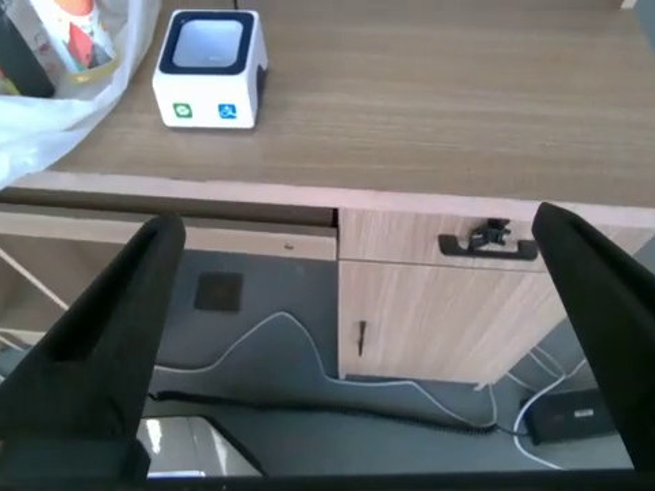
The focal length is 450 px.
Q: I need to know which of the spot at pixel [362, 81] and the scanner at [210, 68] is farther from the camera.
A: spot at pixel [362, 81]
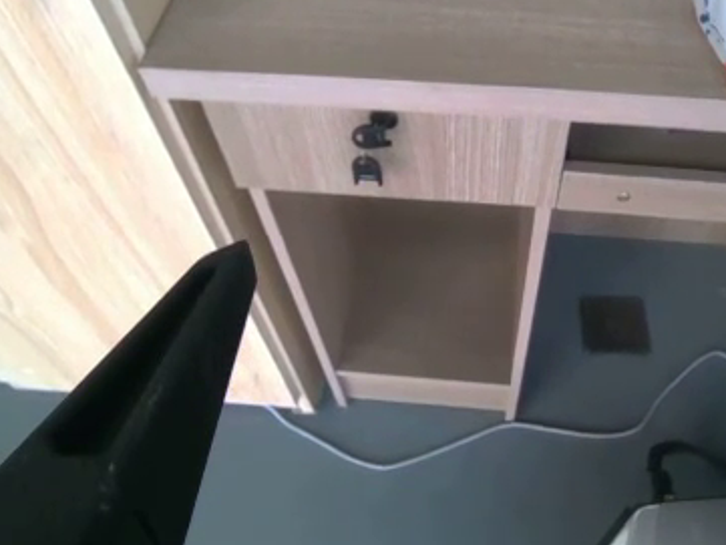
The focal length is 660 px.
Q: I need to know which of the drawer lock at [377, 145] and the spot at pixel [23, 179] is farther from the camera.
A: spot at pixel [23, 179]
